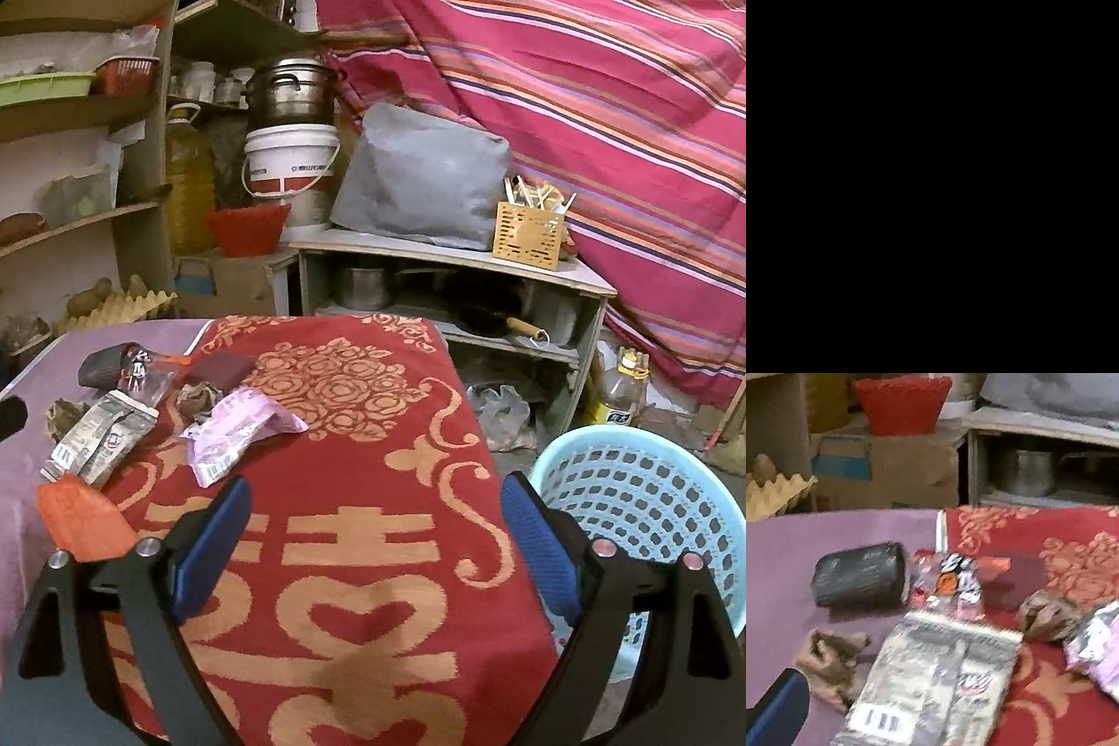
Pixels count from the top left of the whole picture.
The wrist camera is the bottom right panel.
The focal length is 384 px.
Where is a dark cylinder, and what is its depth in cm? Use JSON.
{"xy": [861, 583], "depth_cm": 31.3}
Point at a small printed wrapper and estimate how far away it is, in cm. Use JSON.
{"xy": [953, 583], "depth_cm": 28.7}
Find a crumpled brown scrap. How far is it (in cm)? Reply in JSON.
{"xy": [833, 660], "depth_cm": 23.9}
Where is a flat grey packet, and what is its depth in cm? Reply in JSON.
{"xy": [932, 697], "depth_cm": 22.9}
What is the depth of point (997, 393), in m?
0.969
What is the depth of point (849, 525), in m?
0.467
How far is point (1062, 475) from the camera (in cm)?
106.9
